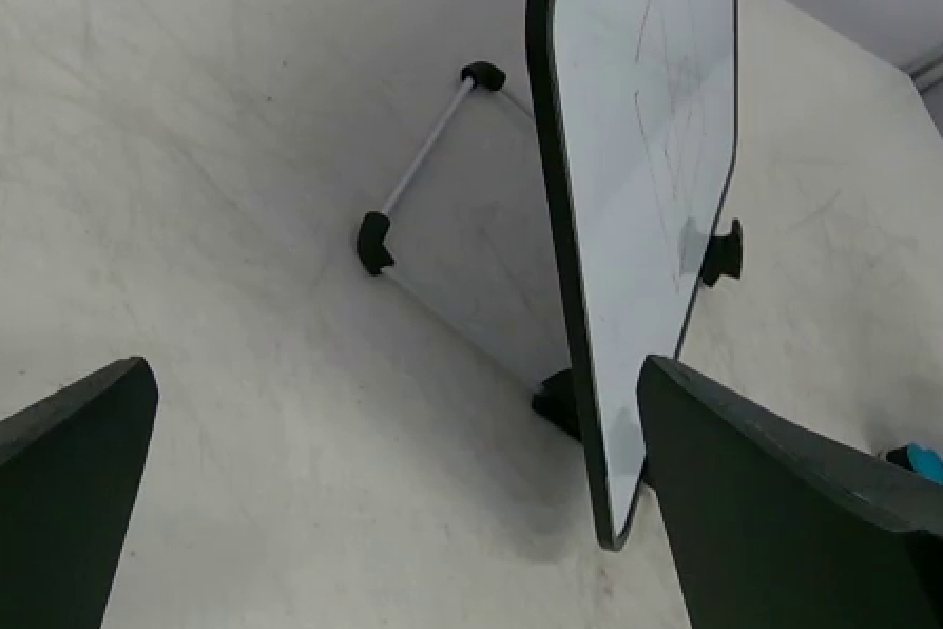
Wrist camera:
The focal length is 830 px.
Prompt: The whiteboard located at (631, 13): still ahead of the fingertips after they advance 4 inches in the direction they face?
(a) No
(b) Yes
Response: b

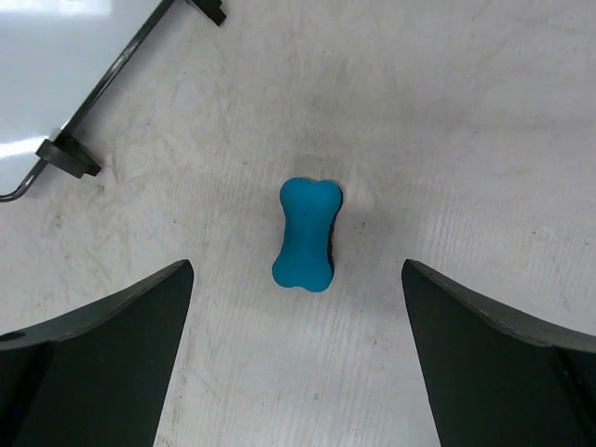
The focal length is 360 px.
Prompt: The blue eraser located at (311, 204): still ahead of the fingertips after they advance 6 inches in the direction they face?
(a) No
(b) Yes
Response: a

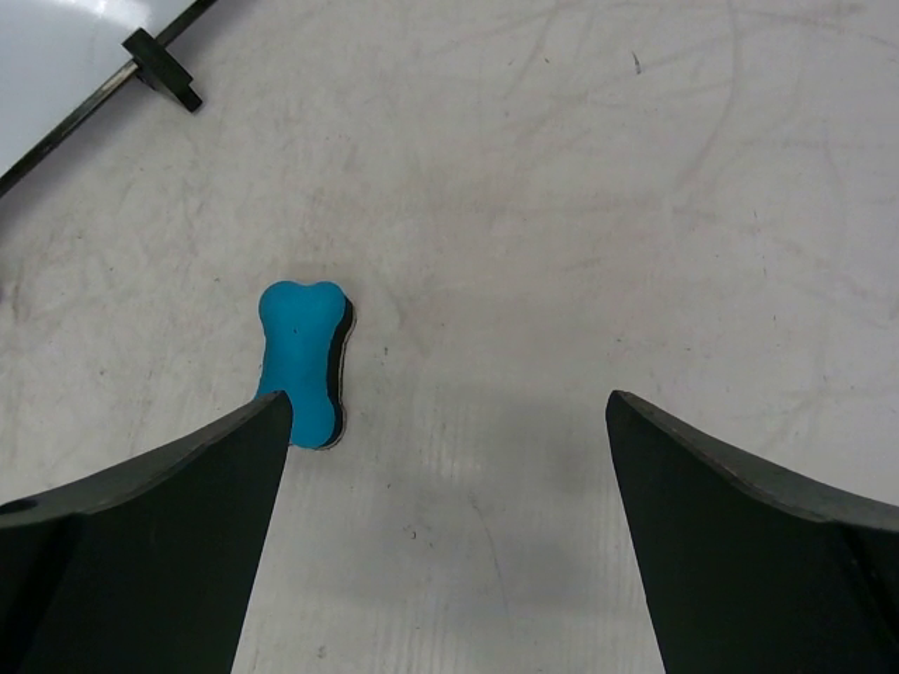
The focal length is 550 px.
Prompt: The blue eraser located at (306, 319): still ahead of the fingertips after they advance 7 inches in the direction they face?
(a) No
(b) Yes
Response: a

